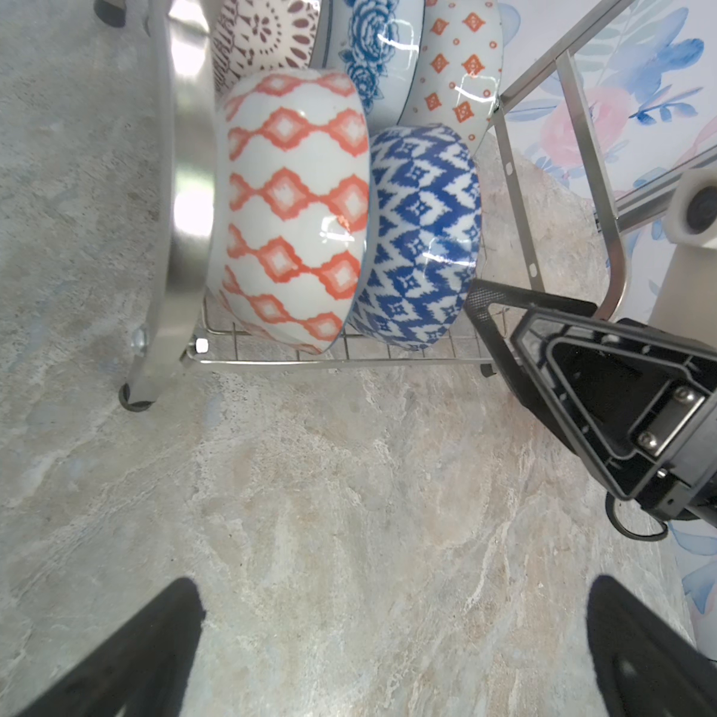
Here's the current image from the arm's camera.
Along the tool's pointing axis, how far past the tip is the blue floral bowl at 369,49? (in centimetres)
about 19.0 cm

Looking at the wrist feed, should the fingers be moved up or down to point at the brown-patterned bowl at 259,31?
up

From this vantage point, how far off is the orange-lattice bowl at 288,216? (in centimetres)
about 13.5 cm

What's the forward offset of the brown-patterned bowl at 259,31 from the fingertips along the tool axis? (in centimetres)
about 15.8 cm

